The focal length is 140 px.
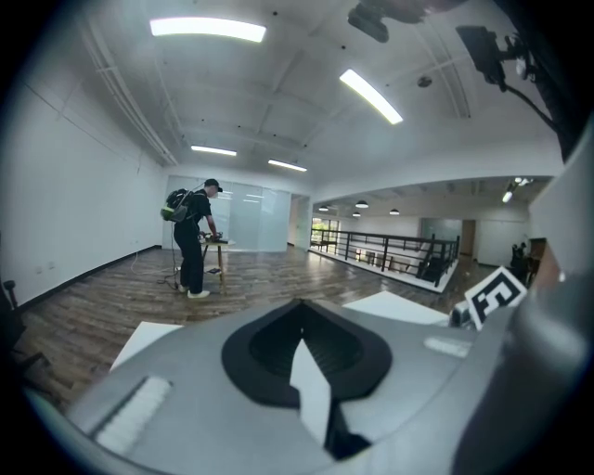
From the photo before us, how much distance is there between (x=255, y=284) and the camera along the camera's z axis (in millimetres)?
2108

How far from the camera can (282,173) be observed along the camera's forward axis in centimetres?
475.2

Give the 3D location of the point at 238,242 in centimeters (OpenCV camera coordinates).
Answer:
(-185.0, 28.2, 427.0)

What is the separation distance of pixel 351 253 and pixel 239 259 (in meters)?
3.433

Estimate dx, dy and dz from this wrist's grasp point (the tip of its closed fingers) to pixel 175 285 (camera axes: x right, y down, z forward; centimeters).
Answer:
(-165.0, 64.8, 137.4)

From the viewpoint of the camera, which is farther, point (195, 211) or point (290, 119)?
point (290, 119)

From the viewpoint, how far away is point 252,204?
4393 millimetres

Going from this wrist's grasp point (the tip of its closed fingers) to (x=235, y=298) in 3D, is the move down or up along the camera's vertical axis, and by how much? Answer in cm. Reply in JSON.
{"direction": "down", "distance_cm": 77.9}

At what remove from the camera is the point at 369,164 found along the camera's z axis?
3.212 metres

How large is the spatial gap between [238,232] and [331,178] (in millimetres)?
3563

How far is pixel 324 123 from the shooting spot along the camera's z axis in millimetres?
2833

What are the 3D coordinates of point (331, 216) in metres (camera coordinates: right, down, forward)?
(1.335, -0.659, 5.219)

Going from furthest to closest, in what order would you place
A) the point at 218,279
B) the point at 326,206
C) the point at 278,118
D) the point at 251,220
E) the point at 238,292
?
the point at 326,206 > the point at 251,220 > the point at 278,118 > the point at 218,279 > the point at 238,292

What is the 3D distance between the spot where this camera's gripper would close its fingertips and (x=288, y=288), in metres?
2.115

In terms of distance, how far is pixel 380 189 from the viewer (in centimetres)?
302.1

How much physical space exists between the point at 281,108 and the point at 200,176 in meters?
3.000

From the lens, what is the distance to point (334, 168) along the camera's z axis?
14.394 feet

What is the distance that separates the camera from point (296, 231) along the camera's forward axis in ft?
19.466

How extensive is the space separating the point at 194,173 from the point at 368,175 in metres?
4.979

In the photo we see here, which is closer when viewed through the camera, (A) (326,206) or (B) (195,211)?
(B) (195,211)

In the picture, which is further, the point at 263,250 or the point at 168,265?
the point at 263,250

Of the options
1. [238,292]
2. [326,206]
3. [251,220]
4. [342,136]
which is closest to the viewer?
[238,292]

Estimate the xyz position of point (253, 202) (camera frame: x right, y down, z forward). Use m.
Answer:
(-1.405, -1.020, 4.398)

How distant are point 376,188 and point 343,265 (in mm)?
2176

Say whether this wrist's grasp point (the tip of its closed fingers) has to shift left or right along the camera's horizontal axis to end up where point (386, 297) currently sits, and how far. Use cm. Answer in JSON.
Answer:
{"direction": "right", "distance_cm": 38.3}

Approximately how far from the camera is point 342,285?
2.337m

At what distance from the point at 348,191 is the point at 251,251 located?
3562 millimetres
